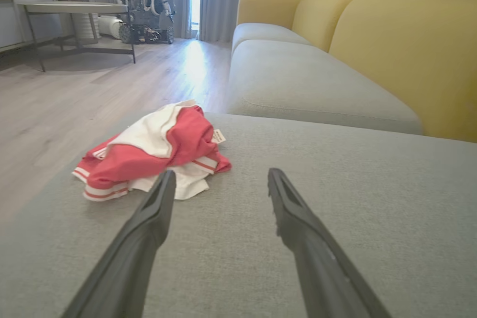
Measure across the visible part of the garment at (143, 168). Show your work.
Real size: about 15.6 cm
Endpoints: (86, 197), (212, 134)
Apparent size = sqrt((212 - 86)^2 + (197 - 134)^2) = 141 px
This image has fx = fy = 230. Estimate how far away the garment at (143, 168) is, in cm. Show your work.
Depth = focal length * real size / apparent size = 230 * 15.6 / 141 = 25.4 cm
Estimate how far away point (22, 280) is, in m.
0.20
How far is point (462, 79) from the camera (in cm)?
58.5
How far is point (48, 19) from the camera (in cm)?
206.0
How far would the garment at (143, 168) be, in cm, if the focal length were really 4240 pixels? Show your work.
Depth = focal length * real size / apparent size = 4240 * 15.6 / 141 = 469.1 cm
